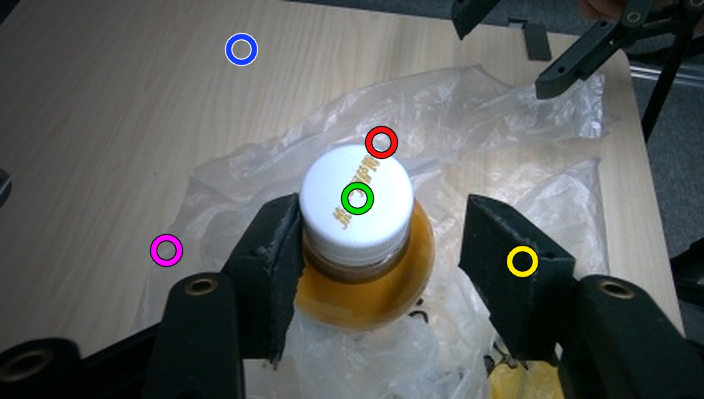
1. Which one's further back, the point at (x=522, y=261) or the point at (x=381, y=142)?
The point at (x=381, y=142)
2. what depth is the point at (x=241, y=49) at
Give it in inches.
13 inches
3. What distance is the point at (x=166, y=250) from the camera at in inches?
9 inches
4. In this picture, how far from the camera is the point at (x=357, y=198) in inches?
3 inches
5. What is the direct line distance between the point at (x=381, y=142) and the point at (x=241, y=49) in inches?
7 inches
